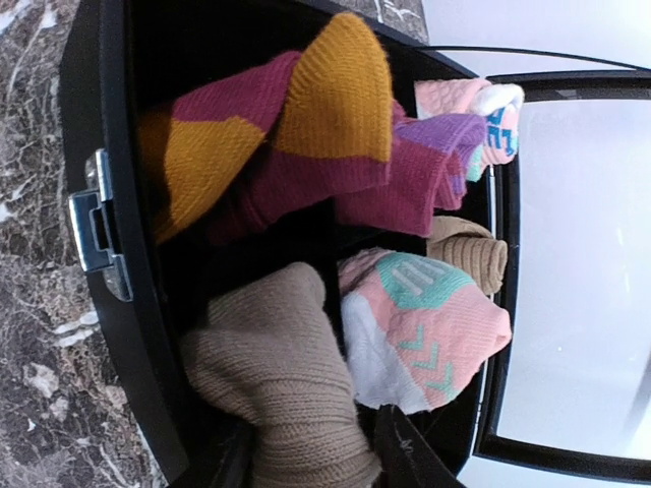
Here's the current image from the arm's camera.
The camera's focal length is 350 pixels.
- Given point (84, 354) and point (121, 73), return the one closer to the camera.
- Point (121, 73), by the look of it.
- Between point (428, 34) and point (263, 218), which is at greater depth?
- It would be point (428, 34).
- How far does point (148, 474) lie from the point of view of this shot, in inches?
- I'd estimate 5 inches.
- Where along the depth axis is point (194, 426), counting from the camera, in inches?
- Roughly 3 inches.
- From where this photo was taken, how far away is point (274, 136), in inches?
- Close to 4 inches.
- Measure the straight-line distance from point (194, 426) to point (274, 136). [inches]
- Roughly 3 inches in a straight line.
